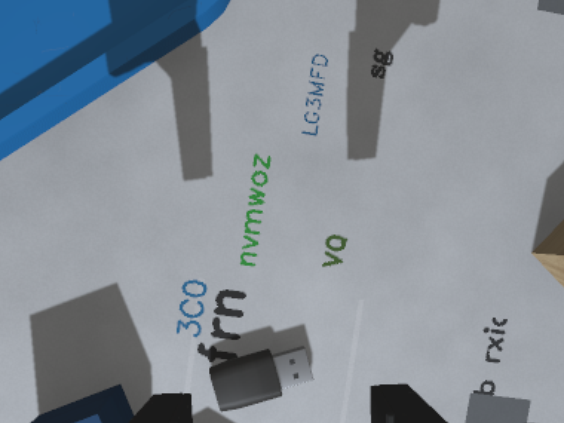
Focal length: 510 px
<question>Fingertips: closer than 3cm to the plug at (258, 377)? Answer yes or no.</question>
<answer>no</answer>
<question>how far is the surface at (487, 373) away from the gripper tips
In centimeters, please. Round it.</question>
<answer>about 10cm</answer>
